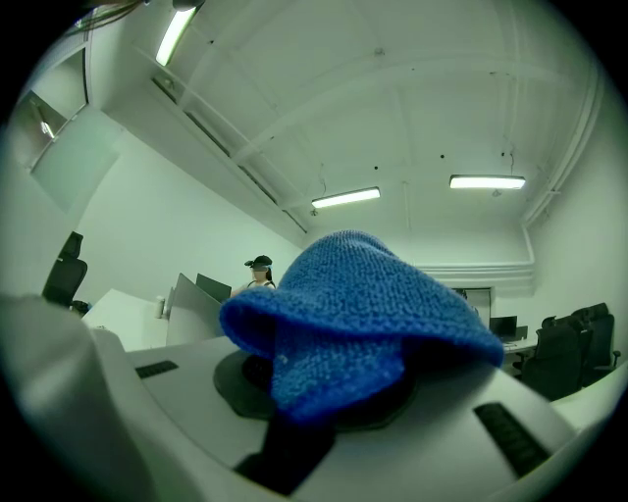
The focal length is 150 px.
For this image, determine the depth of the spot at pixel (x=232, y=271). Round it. It's roughly 228 centimetres from the lens.
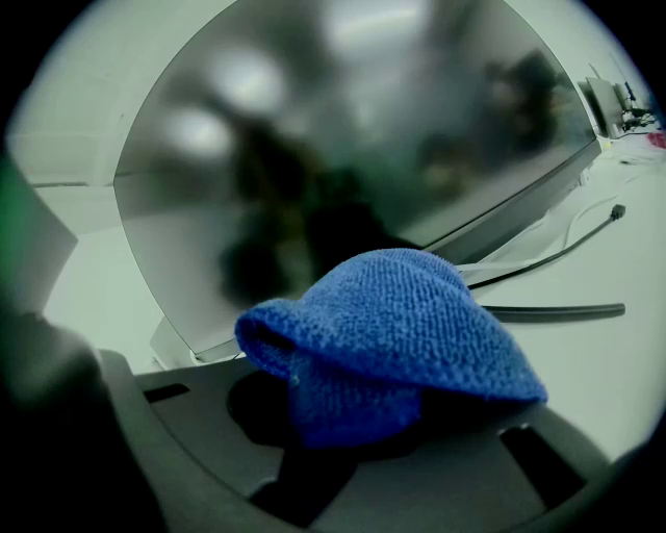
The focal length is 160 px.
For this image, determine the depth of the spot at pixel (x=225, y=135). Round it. It's roughly 14 centimetres from the lens.
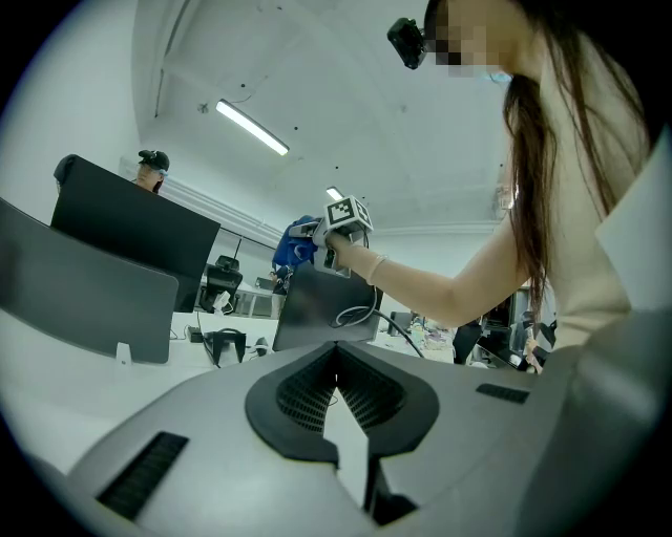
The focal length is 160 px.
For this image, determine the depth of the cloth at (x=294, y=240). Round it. It's roughly 37 centimetres from the lens.
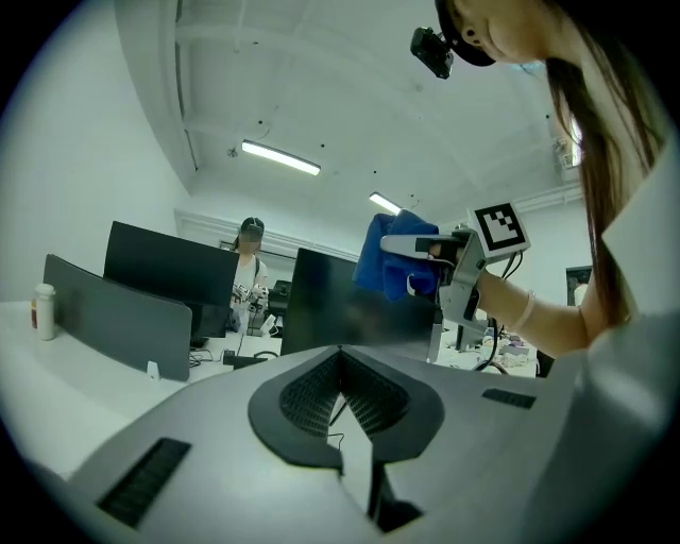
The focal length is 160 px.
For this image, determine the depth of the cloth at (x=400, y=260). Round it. It's roughly 22 centimetres from the lens.
